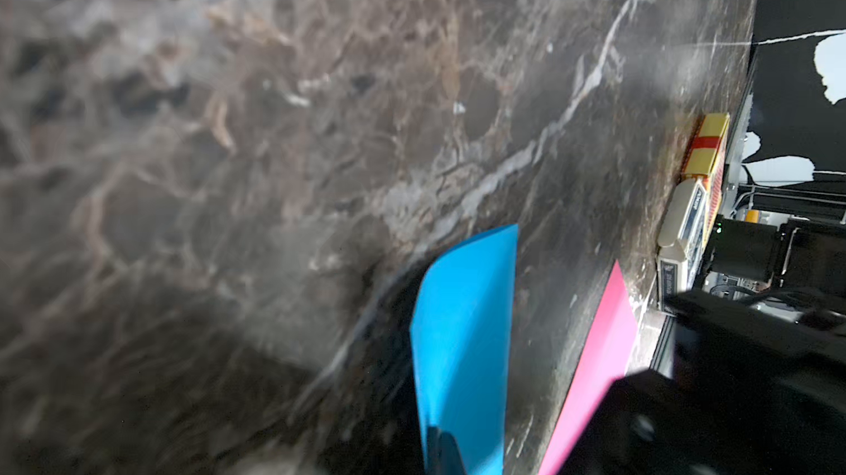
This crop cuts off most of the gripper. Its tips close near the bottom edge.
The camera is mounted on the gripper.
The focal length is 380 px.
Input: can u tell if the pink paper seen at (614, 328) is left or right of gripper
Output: Right!
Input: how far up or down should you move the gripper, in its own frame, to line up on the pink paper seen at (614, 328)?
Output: Move the gripper 0.066 m down.
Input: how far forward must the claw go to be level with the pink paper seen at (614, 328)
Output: About 0.123 m along the axis.
